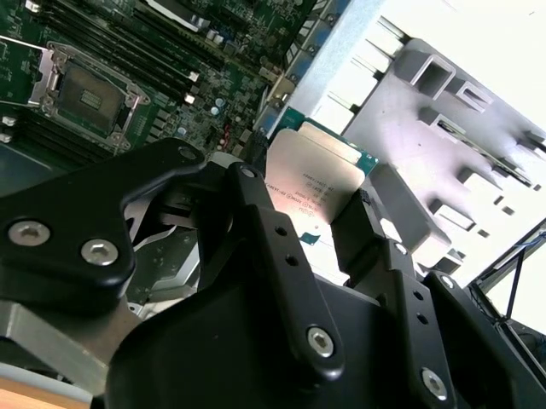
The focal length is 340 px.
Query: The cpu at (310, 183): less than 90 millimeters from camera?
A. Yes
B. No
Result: B.
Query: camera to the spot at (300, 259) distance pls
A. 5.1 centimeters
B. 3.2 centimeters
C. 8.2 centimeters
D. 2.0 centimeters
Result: C.
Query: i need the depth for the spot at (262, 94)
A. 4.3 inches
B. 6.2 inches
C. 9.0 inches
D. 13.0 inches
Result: D.
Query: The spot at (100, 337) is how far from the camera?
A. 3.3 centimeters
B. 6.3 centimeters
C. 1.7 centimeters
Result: B.
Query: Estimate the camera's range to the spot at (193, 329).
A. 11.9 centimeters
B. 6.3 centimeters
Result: B.
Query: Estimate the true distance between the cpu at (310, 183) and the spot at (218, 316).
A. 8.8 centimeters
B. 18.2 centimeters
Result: A.
